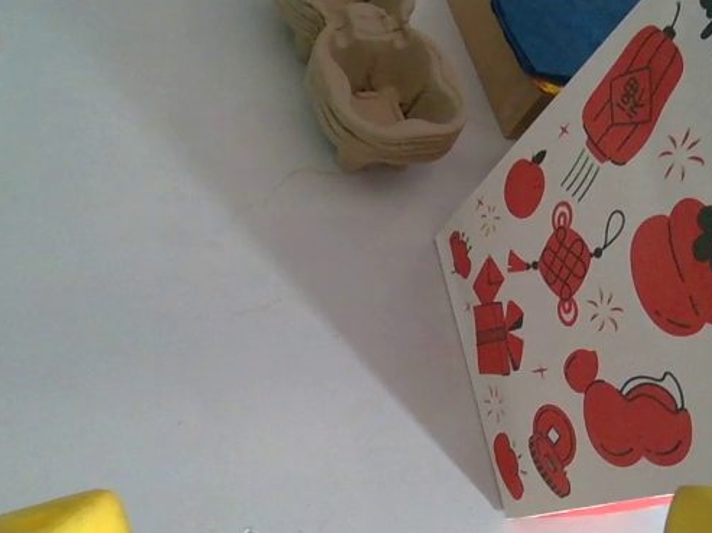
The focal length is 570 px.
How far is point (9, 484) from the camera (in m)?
0.277
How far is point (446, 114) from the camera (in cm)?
40.7
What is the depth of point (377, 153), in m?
0.386
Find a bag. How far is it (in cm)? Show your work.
Position in the image: (647, 260)
Opposite edges: (642, 0), (642, 497)
Apparent span = 497 - 0 = 497 px
Real span: about 22.6 cm
Depth = focal length * real span / apparent span = 570 * 22.6 / 497 = 25.9 cm
